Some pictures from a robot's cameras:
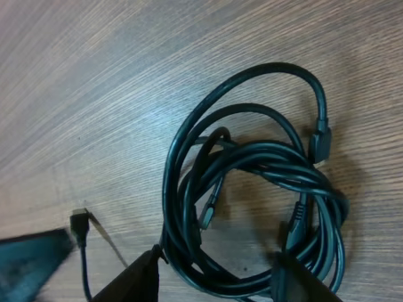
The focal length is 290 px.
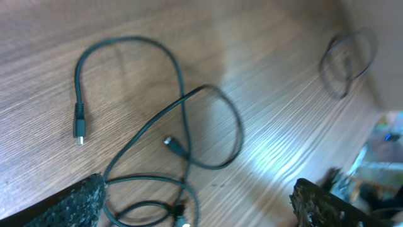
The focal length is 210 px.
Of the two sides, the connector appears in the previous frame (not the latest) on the right.
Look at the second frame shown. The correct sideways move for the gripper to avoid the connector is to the right.
